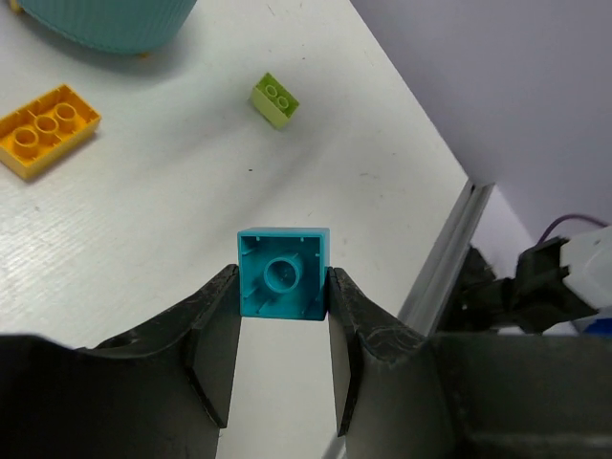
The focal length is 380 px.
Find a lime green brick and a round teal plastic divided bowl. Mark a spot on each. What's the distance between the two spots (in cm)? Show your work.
Lime green brick: at (274, 102), depth ~ 38.5 cm
Round teal plastic divided bowl: at (111, 26), depth ~ 26.3 cm
Difference across the image ~ 10.9 cm
Depth difference = 38.5 - 26.3 = 12.2 cm
Distance = sqrt(difference across the image**2 + depth difference**2) = sqrt(10.9**2 + 12.2**2) = 16.4 cm
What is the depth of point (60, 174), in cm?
26.0
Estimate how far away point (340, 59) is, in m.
0.516
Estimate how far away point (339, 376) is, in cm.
10.6
